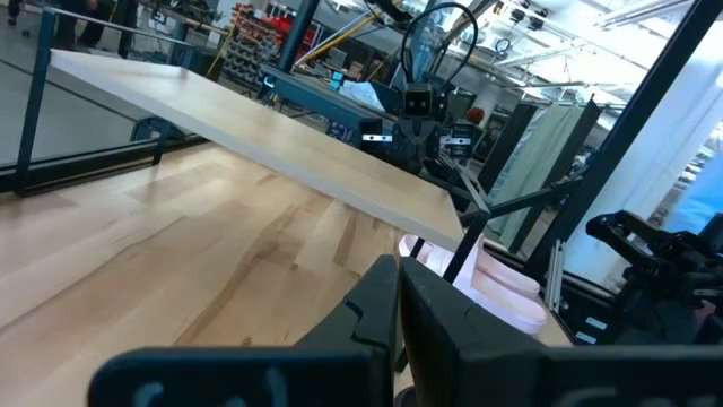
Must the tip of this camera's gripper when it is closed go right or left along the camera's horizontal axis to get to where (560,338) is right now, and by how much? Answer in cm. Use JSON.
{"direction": "right", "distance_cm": 23.9}

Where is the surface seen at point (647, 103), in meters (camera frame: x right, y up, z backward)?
(0.452, 0.166, -0.577)

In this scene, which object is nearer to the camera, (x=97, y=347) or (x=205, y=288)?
(x=97, y=347)

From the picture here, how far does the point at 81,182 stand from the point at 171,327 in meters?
0.193

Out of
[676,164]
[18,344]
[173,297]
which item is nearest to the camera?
[18,344]

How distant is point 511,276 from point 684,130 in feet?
6.649

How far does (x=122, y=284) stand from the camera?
0.261 metres

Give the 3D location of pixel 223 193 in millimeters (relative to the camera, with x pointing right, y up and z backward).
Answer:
(-163, 16, -420)

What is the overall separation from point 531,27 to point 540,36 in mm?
94

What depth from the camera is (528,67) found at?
8.895 feet

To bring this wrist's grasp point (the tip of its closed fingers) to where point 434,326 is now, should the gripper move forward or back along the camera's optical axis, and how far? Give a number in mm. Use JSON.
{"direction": "back", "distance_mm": 42}

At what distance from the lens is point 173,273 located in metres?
0.290

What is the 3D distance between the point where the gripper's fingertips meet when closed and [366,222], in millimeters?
402

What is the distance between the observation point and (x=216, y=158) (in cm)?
49.0

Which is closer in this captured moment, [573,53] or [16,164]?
[16,164]

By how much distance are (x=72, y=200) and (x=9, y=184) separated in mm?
47

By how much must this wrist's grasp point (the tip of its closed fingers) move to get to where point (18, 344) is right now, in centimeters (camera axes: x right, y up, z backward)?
(-20.2, -5.7, -9.2)

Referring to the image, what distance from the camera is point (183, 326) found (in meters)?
0.253

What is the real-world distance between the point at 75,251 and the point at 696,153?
2539 millimetres

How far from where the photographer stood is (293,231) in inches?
16.28

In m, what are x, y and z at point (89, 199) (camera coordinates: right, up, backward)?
(-0.245, 0.007, -0.322)

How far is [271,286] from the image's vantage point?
32.4 centimetres

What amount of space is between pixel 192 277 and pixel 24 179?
0.175 metres

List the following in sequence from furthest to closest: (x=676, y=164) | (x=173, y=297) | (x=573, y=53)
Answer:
(x=573, y=53) → (x=676, y=164) → (x=173, y=297)

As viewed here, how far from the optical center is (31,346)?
0.667 feet

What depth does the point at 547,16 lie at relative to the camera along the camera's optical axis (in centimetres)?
257.0

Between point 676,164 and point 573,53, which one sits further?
point 573,53
